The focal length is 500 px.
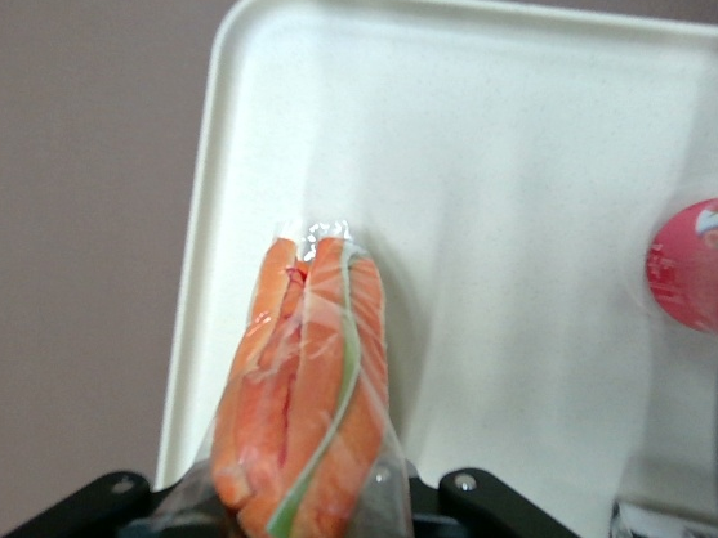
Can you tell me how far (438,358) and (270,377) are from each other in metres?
0.106

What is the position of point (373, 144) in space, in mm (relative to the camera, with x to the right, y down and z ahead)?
(6, -52, 208)

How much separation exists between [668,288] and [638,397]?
0.161ft

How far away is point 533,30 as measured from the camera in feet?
0.627

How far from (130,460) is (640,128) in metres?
0.279

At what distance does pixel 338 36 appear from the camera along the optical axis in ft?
0.670

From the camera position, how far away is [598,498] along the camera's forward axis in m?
0.211

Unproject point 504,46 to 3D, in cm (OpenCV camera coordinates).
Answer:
(5.7, -8.7, 19.4)

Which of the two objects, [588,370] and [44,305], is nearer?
[588,370]

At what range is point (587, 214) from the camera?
7.75 inches

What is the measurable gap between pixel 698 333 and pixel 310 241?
0.157 m

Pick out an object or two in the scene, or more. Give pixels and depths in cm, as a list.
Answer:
- tray [507, 184]: 20.0 cm
- sandwich [307, 403]: 12.0 cm

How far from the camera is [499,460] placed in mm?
216

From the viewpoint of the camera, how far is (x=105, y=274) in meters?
0.242

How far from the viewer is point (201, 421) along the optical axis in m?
0.240

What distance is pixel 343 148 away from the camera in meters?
0.210

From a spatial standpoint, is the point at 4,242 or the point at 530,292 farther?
the point at 4,242

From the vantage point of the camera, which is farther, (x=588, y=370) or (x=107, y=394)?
(x=107, y=394)
